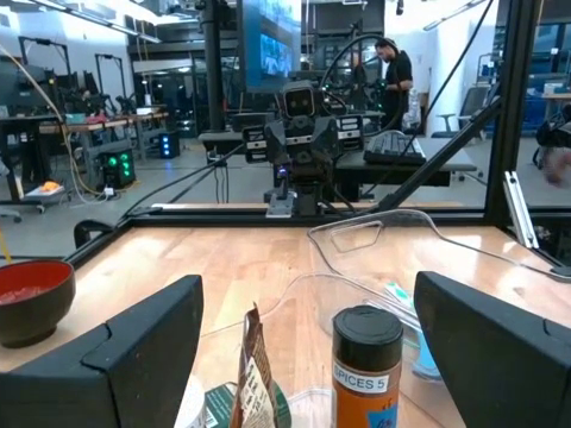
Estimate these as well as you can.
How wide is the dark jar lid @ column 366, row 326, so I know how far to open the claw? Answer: roughly 0.042 m
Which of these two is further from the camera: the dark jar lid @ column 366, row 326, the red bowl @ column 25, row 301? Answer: the red bowl
